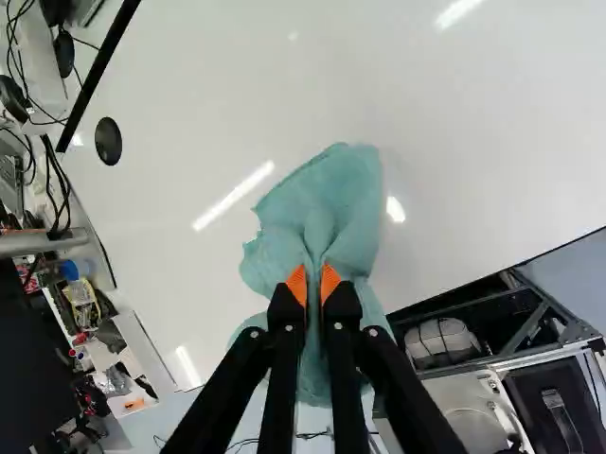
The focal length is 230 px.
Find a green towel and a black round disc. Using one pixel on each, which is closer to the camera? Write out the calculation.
Green towel: at (320, 217), depth ≈ 19.7 cm
Black round disc: at (108, 137), depth ≈ 41.7 cm
Depths: 19.7 < 41.7
Answer: green towel
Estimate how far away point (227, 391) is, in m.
0.095
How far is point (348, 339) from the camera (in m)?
0.120
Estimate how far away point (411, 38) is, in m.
0.215
